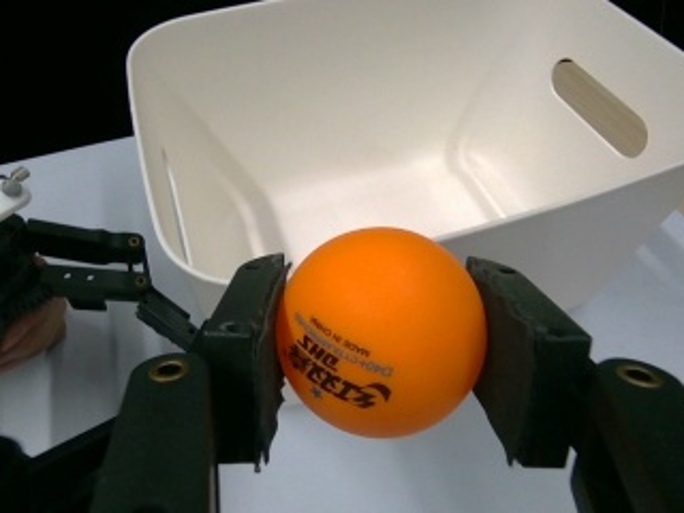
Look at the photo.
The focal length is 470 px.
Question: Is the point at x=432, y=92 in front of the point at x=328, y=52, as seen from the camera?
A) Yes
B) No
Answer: B

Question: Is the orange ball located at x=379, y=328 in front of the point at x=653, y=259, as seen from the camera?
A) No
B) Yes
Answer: B

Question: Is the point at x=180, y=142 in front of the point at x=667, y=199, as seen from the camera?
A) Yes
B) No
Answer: B

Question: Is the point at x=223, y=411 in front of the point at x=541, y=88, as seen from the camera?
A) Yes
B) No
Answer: A

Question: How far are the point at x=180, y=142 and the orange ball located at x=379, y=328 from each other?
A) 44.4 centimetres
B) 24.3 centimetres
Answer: B

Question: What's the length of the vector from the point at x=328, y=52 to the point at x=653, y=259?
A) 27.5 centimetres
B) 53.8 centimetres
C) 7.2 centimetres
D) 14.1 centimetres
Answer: A

